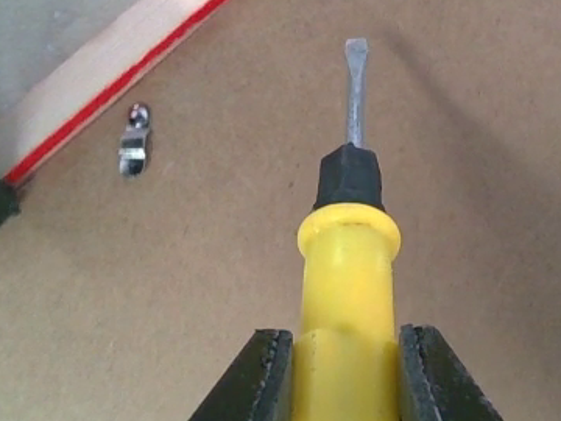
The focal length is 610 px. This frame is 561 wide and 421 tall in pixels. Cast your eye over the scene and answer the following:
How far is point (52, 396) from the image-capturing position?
0.598ft

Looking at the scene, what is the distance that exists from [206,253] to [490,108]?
0.096 metres

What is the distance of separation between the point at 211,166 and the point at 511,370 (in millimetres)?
105

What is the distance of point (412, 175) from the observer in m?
0.180

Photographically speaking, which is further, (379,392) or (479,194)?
(479,194)

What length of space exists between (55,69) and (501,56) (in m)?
0.145

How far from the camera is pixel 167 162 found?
187 millimetres

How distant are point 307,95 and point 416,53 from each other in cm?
3.7

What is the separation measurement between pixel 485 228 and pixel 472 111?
0.118 feet

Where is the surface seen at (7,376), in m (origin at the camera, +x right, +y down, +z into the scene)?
(-0.076, 0.046, 0.184)

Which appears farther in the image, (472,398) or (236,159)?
(236,159)

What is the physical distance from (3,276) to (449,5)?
0.158 meters

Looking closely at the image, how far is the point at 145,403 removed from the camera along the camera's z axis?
17.9 centimetres

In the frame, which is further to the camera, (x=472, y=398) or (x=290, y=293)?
(x=290, y=293)

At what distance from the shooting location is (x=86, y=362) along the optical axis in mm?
182

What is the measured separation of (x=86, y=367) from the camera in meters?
0.182

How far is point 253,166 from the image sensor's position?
18.4cm

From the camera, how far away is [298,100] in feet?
0.609

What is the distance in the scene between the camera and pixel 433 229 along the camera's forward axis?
178 millimetres

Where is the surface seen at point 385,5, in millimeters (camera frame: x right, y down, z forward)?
(33, -65, 187)

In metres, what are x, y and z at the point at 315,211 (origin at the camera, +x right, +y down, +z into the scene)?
(0.006, 0.000, 0.111)
